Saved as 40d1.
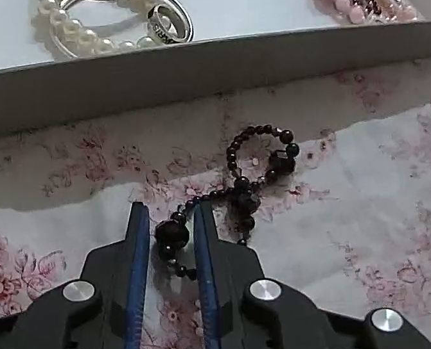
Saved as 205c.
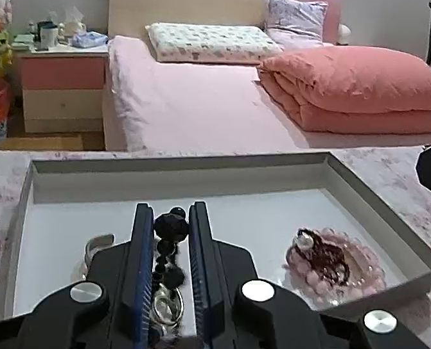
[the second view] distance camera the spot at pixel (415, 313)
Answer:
28.5 centimeters.
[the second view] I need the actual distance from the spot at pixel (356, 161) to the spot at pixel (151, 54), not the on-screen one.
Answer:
155.0 centimeters.
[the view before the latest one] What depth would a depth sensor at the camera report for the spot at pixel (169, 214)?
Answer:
13.5 centimeters.
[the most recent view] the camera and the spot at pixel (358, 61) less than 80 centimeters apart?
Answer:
Nope.
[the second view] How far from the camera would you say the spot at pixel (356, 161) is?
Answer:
51.7 centimeters.
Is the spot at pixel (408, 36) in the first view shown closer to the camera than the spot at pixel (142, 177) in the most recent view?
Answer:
Yep.
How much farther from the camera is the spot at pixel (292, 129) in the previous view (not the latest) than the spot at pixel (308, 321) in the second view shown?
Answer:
9.6 centimeters.
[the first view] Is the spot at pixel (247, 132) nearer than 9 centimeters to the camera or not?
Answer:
Nope.
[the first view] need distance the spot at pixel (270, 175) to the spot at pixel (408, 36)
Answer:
12.1 centimeters.
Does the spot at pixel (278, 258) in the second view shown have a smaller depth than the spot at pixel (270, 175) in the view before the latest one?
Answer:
Nope.
